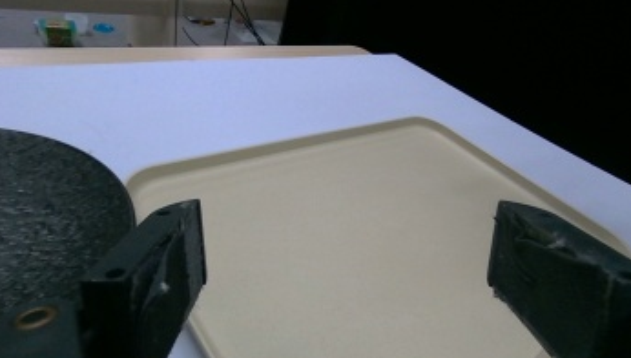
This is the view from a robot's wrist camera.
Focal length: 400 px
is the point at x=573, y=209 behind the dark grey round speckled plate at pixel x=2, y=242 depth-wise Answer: Yes
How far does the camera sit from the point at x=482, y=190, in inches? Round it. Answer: 16 inches
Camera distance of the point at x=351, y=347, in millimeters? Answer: 229 millimeters
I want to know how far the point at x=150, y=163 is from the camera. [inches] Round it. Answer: 13 inches
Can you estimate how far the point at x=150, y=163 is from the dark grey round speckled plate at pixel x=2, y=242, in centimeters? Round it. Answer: 12 centimeters
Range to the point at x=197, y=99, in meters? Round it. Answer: 0.42 meters
